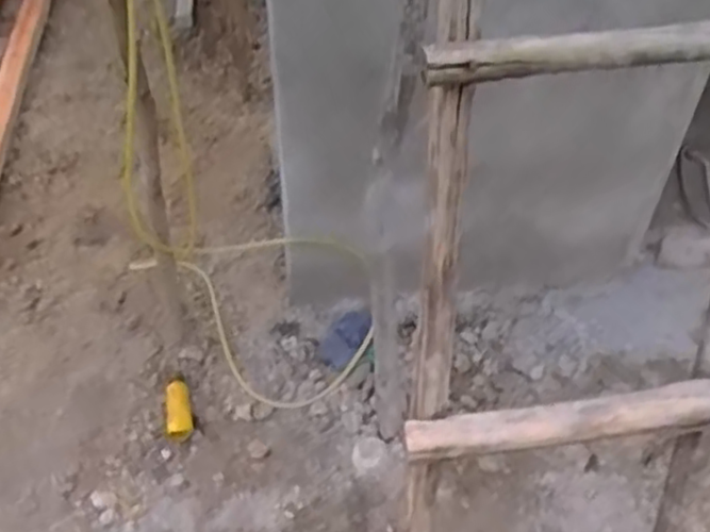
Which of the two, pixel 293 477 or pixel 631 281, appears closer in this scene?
pixel 293 477

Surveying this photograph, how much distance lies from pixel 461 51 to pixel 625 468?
119.7 cm

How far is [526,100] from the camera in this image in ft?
5.097

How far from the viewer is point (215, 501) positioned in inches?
61.22

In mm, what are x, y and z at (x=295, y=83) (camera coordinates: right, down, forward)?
(-125, -384, 1598)

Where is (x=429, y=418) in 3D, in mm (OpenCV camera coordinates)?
(95, 193, 957)

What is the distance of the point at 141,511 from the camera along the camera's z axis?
1.545m

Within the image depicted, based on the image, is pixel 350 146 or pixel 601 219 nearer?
pixel 350 146

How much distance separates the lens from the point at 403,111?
127.0cm

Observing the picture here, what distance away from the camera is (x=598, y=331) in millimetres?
1875

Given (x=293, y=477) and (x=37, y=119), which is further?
(x=37, y=119)

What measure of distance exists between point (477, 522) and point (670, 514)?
0.479 metres

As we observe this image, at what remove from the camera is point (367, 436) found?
1.635 meters

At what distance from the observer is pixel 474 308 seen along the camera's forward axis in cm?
195.3

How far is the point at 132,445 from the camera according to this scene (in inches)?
64.82

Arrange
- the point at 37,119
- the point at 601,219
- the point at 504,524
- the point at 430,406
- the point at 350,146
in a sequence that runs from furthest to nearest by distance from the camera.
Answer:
the point at 37,119, the point at 601,219, the point at 350,146, the point at 504,524, the point at 430,406

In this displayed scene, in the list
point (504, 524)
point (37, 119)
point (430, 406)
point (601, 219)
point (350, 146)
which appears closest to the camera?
point (430, 406)

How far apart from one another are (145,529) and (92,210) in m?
0.943

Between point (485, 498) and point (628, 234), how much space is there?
30.23 inches

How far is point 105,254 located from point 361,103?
0.837 meters

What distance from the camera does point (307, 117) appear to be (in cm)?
165.6

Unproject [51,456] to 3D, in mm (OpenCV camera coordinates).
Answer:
(-643, 405, 1631)

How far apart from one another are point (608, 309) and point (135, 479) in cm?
117.6
